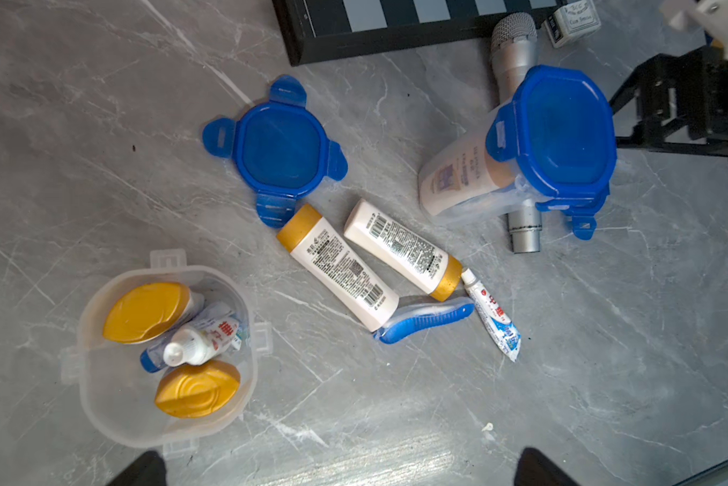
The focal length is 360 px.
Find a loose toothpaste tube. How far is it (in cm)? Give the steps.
Position in the image: (494, 317)
Edge pixels: (463, 273), (518, 353)
Apparent size = sqrt((518 - 463)^2 + (353 - 273)^2) = 97 px
Real size ≈ 10.0 cm
Depth = focal length * real size / apparent size = 360 * 10.0 / 97 = 37.1 cm
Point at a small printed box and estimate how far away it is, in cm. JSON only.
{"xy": [572, 8], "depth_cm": 42.7}
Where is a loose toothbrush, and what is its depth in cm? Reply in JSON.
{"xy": [425, 320], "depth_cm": 34.3}
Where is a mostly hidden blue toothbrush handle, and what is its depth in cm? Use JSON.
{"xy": [148, 360], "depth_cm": 19.1}
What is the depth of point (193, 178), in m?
0.31
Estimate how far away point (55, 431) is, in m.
0.26
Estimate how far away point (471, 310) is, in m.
0.36
